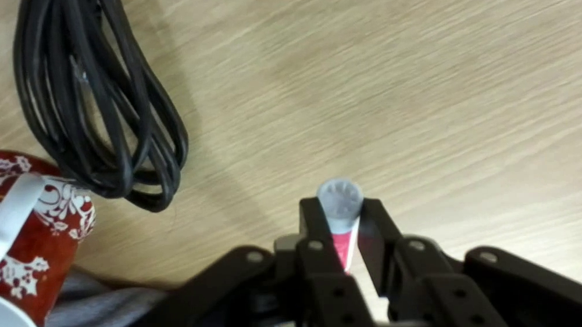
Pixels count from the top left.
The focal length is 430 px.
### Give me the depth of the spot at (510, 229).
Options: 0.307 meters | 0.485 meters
0.307 meters

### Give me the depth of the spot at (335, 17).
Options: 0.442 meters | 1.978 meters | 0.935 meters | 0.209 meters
0.209 meters

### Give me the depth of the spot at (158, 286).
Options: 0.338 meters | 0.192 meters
0.338 meters

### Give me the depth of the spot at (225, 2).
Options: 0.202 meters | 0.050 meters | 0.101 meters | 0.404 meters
0.202 meters

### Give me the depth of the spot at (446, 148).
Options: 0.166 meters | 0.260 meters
0.260 meters

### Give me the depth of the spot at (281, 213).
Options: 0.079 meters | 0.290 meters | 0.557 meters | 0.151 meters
0.290 meters

